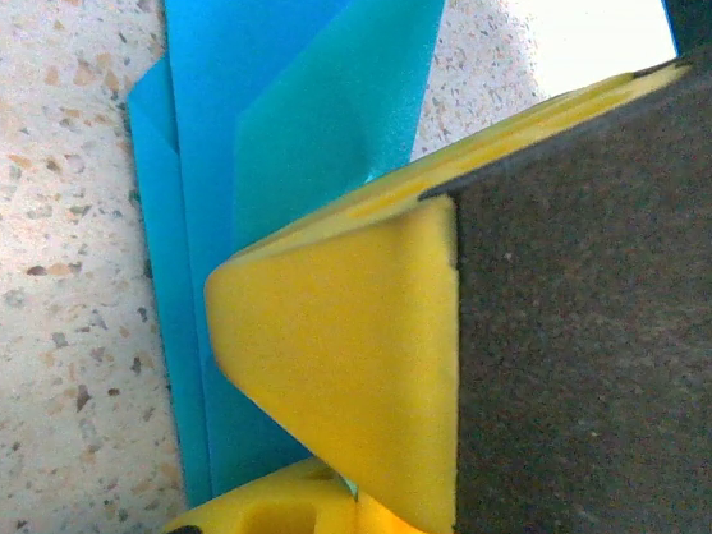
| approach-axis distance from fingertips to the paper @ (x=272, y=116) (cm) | 3.8 |
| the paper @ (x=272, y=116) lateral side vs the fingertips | left |
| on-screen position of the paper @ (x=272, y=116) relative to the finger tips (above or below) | above |
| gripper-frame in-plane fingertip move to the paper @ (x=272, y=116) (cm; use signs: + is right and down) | (-1.7, -5.9) |
